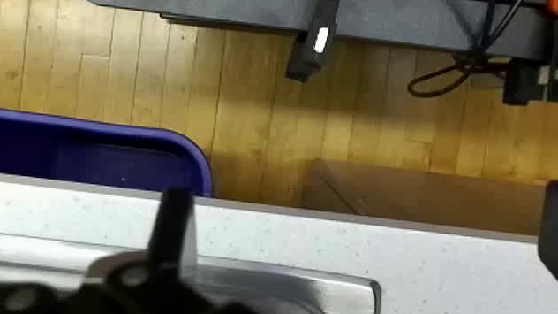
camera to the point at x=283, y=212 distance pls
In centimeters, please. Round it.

52 cm

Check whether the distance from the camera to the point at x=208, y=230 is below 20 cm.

no

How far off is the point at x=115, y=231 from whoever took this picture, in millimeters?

504 mm

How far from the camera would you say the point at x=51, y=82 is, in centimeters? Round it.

134 cm

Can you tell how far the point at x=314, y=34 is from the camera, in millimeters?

489 mm

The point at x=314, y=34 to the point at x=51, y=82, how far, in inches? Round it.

39 in

